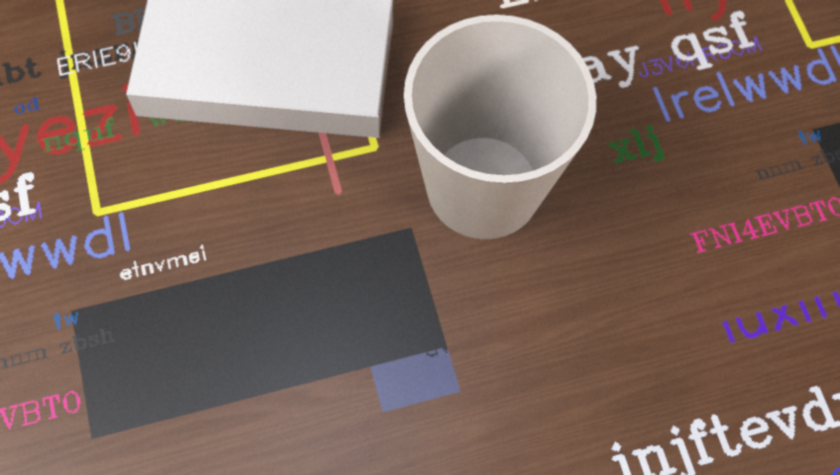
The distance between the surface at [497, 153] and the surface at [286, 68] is 10.7 cm.
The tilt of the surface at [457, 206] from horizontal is 82 deg.
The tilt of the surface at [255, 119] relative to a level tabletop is 90 deg.
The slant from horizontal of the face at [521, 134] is 82 deg.
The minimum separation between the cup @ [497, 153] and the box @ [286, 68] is 2.6 cm.
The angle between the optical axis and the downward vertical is 23 deg.
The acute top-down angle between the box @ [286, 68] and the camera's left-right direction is 5 deg.
